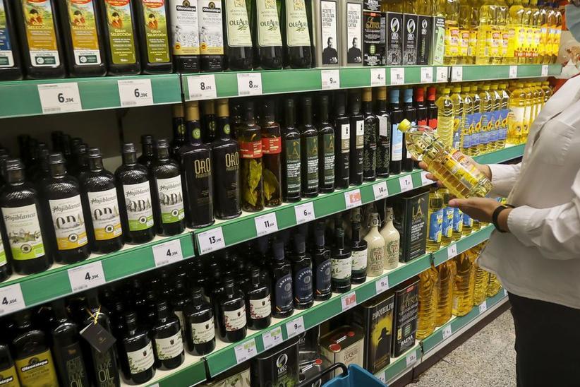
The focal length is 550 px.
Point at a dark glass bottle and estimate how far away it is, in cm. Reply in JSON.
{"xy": [196, 171], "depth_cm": 125.3}
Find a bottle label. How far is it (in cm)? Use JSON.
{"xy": [23, 231], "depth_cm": 104.6}
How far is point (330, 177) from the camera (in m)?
1.55
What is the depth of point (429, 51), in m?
1.75
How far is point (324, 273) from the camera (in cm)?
162.6
